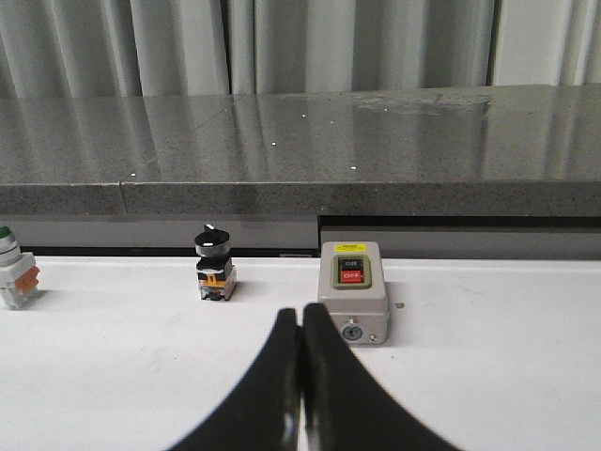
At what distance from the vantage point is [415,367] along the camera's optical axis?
0.368m

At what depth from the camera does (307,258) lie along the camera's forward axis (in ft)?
1.758

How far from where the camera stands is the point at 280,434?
63mm

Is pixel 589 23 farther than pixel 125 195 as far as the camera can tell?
Yes

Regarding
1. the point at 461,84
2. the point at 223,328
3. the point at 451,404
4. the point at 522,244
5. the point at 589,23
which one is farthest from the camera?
the point at 461,84

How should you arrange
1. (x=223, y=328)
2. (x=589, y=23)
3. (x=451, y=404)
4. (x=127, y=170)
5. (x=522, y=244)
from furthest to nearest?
(x=589, y=23), (x=127, y=170), (x=522, y=244), (x=223, y=328), (x=451, y=404)

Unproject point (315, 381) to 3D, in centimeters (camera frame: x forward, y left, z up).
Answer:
(8.1, -0.3, -2.9)

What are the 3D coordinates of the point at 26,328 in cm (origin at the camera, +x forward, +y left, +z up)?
(44.0, 25.5, -10.7)

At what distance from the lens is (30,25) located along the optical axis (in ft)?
3.617

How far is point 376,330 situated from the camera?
38.3 cm

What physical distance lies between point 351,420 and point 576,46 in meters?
1.092

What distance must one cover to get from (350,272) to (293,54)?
790mm

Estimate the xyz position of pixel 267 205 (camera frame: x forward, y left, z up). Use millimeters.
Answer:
(510, 34, 10)

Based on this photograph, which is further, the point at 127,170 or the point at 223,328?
the point at 127,170

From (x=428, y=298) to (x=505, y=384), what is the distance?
11.8cm

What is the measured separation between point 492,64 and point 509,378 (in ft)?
2.718

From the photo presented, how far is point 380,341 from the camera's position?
388 millimetres

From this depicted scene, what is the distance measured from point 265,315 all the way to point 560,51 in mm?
854

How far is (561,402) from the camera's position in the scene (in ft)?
1.085

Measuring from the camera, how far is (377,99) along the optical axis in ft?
3.059

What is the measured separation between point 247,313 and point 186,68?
79.7 centimetres

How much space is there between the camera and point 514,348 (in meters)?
0.383
